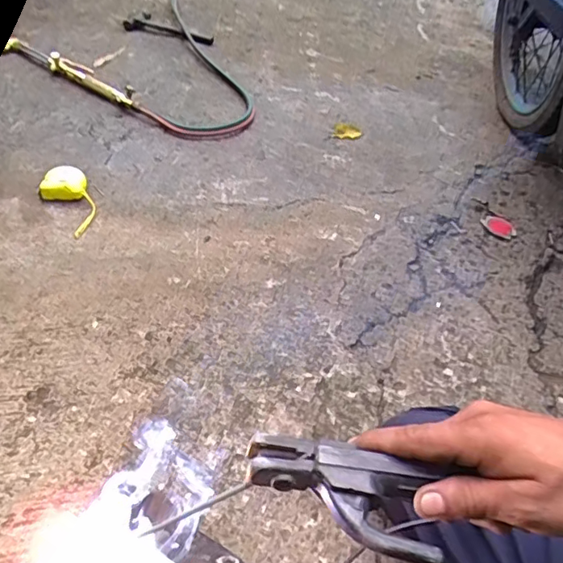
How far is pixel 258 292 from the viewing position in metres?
0.977

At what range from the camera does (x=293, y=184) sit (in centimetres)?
125.6

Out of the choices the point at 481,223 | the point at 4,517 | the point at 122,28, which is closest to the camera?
the point at 4,517

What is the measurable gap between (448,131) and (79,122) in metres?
1.061

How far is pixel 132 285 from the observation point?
3.169 feet

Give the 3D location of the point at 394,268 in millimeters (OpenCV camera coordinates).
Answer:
(229, -27, 1058)

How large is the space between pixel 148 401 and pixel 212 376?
104 mm

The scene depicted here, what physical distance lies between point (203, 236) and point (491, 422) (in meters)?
0.852

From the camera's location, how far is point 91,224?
3.527ft

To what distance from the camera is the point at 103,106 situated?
1427 millimetres

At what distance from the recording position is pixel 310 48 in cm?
192.3

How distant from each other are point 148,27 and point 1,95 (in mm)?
628

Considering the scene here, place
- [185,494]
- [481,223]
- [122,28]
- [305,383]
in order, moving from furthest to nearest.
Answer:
[122,28]
[481,223]
[305,383]
[185,494]

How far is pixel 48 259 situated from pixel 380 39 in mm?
1728

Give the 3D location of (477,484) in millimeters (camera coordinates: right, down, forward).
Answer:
(114, 118, 304)

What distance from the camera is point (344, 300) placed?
96.8 cm

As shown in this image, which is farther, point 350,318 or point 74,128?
point 74,128

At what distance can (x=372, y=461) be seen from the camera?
1.054ft

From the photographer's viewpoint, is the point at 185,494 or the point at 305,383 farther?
the point at 305,383

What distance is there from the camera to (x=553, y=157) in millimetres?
1445

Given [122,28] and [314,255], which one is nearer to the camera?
[314,255]

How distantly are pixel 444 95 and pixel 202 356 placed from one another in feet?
4.621

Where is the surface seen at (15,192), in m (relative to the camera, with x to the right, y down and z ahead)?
(-0.573, -0.192, 1.129)
